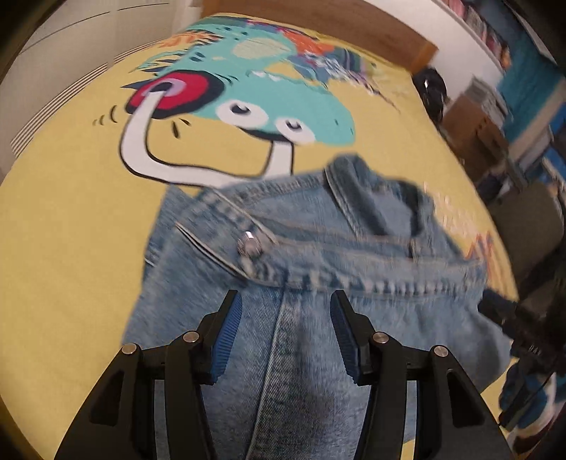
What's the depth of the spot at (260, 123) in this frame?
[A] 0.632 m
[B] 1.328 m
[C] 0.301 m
C
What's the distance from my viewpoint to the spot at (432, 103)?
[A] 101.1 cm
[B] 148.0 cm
A
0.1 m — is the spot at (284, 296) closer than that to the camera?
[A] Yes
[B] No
B
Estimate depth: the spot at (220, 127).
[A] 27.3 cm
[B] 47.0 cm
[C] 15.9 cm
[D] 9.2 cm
A
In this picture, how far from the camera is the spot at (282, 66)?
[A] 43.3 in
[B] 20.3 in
B
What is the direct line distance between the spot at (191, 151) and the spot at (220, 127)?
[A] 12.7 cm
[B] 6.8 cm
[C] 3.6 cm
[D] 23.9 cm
B
